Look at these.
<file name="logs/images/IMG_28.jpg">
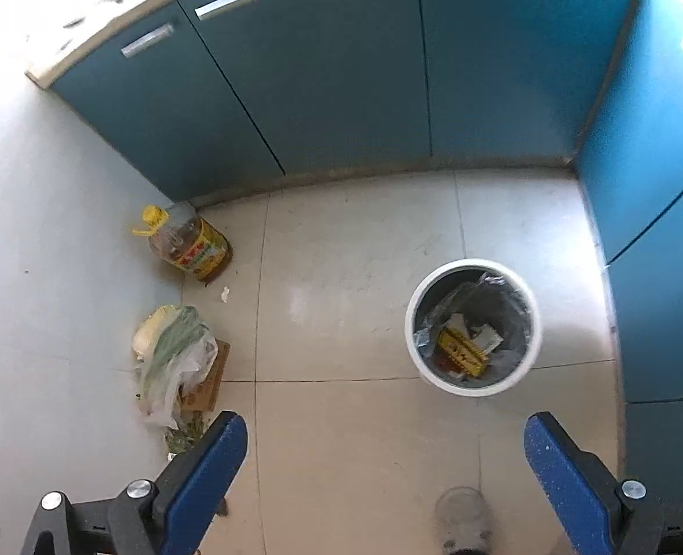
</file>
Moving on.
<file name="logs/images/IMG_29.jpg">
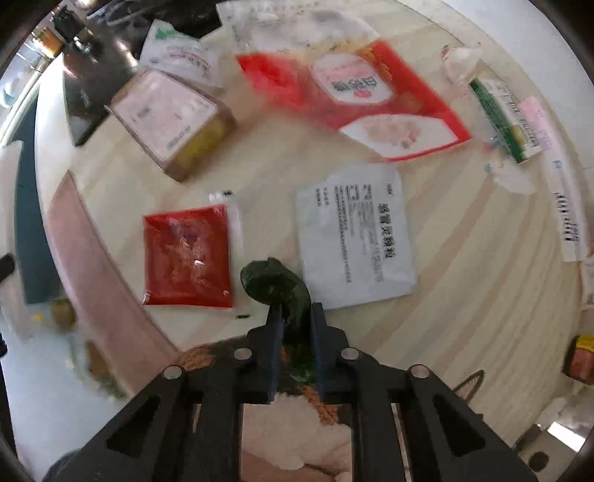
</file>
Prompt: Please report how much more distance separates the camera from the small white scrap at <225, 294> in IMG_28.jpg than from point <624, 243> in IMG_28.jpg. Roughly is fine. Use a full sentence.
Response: Along the optical axis, the small white scrap at <225, 294> in IMG_28.jpg is offset behind point <624, 243> in IMG_28.jpg by 45cm.

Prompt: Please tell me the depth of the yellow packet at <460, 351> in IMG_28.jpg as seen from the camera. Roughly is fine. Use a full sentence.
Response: Looking through the camera, the yellow packet at <460, 351> in IMG_28.jpg is about 74cm away.

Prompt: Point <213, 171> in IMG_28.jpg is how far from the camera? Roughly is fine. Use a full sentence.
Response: Point <213, 171> in IMG_28.jpg has a depth from the camera of 93cm.

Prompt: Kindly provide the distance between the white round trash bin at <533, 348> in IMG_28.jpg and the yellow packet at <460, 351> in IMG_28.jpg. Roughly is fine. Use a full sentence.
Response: The distance from the white round trash bin at <533, 348> in IMG_28.jpg to the yellow packet at <460, 351> in IMG_28.jpg is 22cm.

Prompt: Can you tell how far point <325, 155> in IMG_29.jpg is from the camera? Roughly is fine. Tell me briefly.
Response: Point <325, 155> in IMG_29.jpg appears at a camera distance of 13cm.

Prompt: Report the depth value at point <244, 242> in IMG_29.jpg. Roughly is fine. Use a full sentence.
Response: Relative to the camera, point <244, 242> in IMG_29.jpg sits at a depth of 13cm.

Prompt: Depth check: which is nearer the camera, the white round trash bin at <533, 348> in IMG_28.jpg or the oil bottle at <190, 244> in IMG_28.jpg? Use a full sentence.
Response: Measured from the camera, the closer of the white round trash bin at <533, 348> in IMG_28.jpg and the oil bottle at <190, 244> in IMG_28.jpg is the white round trash bin.

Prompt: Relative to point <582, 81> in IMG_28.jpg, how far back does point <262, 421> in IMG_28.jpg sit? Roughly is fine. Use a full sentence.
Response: The distance from the camera to point <262, 421> in IMG_28.jpg exceeds that to point <582, 81> in IMG_28.jpg by 33cm.

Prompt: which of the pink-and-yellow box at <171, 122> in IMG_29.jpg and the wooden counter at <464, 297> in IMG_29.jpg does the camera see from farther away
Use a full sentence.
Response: Between the wooden counter at <464, 297> in IMG_29.jpg and the pink-and-yellow box at <171, 122> in IMG_29.jpg, the one that lies farther from the camera is the wooden counter.

